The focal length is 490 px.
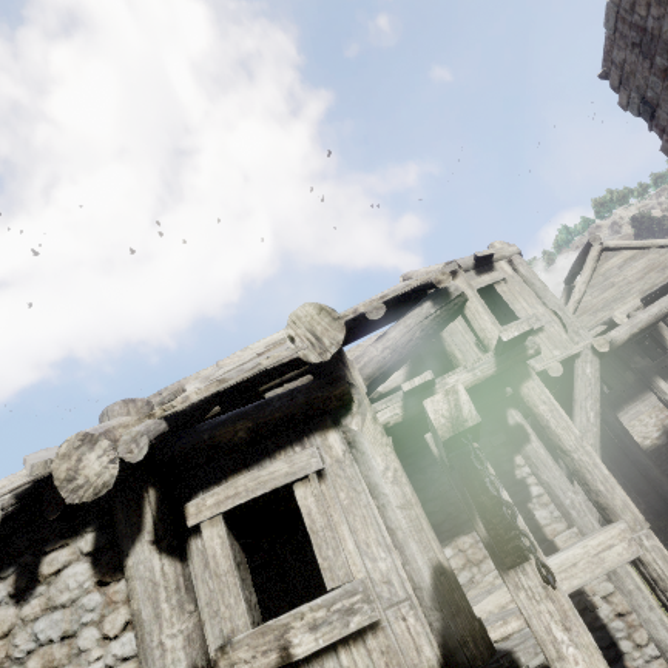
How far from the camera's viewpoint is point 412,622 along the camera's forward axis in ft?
13.2

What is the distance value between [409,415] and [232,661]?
3.95m

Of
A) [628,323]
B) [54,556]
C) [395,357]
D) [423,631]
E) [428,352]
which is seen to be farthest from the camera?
[628,323]

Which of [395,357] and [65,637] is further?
[395,357]

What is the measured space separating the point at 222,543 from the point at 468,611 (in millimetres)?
2178

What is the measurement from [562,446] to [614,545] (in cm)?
130

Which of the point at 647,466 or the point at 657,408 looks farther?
the point at 657,408

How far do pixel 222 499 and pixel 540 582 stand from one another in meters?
2.86

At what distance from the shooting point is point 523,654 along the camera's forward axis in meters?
3.83

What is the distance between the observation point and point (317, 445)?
4.81 metres

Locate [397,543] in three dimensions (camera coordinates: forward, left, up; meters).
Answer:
(4.25, -0.55, -1.79)

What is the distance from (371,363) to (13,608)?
4.95 meters

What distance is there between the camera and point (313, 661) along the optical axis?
159 inches

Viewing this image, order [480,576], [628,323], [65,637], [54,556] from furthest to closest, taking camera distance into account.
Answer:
[628,323] → [480,576] → [54,556] → [65,637]

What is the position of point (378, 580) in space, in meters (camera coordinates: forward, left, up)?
(4.19, -0.38, -2.08)

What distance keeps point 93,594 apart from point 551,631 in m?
3.79

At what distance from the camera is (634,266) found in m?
18.1

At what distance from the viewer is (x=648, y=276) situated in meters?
17.9

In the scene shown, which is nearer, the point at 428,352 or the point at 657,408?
the point at 428,352

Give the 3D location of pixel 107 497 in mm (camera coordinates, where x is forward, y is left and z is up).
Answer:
(4823, 2162, -1564)

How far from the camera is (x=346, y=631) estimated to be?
3986 mm

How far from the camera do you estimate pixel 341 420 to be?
15.8 ft

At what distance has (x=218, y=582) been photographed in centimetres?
440
